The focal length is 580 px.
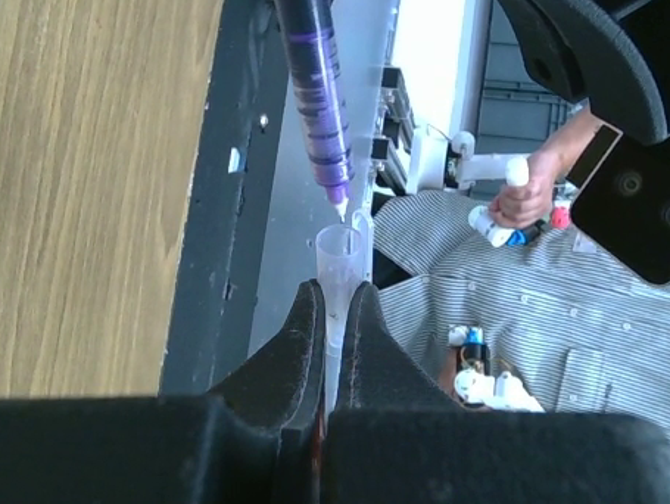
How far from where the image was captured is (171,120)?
0.306 meters

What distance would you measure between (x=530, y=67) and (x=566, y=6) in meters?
0.054

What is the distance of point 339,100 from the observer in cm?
11.3

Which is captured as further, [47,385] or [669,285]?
[47,385]

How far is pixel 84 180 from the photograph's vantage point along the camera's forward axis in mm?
246

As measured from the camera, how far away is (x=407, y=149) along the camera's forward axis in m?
1.044

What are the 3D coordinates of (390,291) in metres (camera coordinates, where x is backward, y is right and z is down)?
(-1.098, 0.108, 0.073)

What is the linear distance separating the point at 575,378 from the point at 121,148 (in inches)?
34.91

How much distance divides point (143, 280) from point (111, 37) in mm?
119

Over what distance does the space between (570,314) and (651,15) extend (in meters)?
0.930

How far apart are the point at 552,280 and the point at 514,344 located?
12.9 cm

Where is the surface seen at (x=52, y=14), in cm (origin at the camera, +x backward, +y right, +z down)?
(-21.4, -10.5, -8.8)

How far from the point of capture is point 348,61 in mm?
657

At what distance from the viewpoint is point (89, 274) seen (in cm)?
25.8

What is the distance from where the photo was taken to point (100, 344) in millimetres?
275

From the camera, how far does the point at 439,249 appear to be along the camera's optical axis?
107.9 cm

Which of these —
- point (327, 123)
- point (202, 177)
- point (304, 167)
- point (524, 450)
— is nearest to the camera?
point (524, 450)

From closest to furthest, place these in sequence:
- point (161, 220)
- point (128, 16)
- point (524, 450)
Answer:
point (524, 450), point (128, 16), point (161, 220)

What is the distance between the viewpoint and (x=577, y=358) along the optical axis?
3.130 feet

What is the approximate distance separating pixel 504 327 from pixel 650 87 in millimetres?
933

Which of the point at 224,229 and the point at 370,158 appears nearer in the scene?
the point at 224,229

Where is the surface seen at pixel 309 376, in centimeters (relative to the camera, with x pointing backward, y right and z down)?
(-8.9, -0.4, 1.9)

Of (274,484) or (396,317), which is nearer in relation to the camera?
(274,484)
